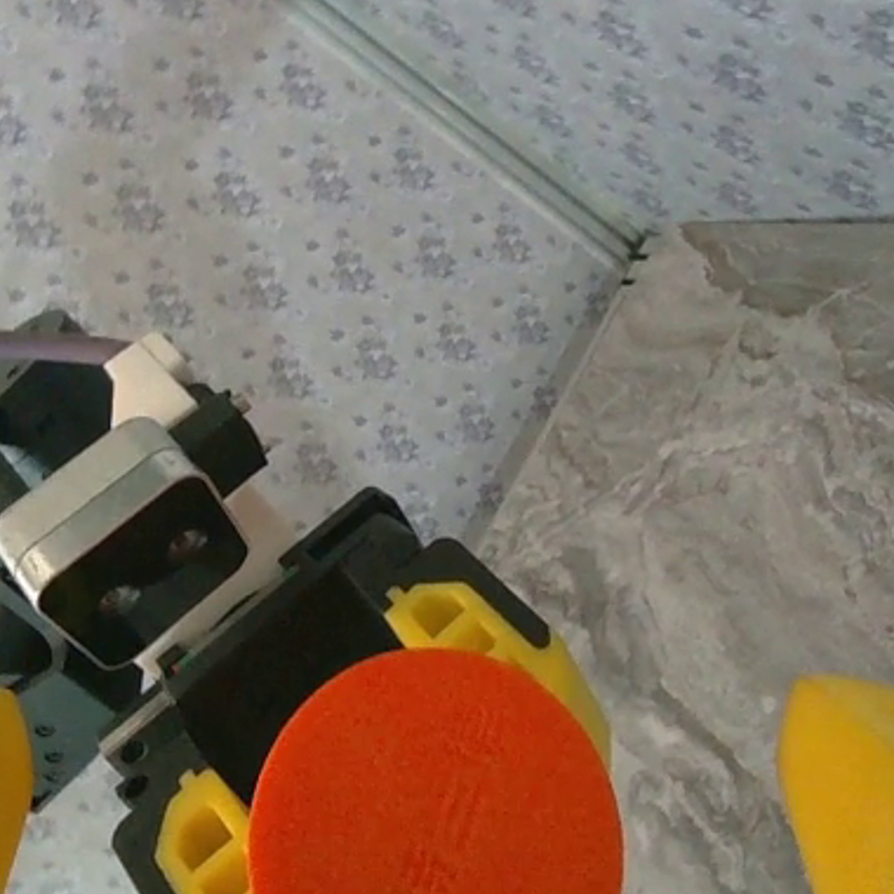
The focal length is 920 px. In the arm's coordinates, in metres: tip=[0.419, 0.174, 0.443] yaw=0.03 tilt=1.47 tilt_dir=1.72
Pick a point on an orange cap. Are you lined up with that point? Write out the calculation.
Orange cap: at (434, 808)
Going straight down, the gripper lands: right of the picture
Error right in the picture: about -0.021 m
Error up in the picture: about 0.010 m
Picture right, in the arm's axes = (cos(yaw), sin(yaw)) = (cos(0.03), sin(0.03)) = (1.000, 0.030)
Picture up, in the arm's axes = (-sin(yaw), cos(yaw)) = (-0.030, 1.000)
Move = error right * picture right + error up * picture up = -0.021 * (1.000, 0.030) + 0.010 * (-0.030, 1.000) = (-0.021, 0.009) m
New position = tip + move = (0.419, 0.174) + (-0.021, 0.009) = (0.398, 0.183) m
Length of the move = sqrt((-0.021)^2 + 0.009^2) = 0.023 m
Lined up (within 0.02 m)? 0.023 >= 0.02, so no
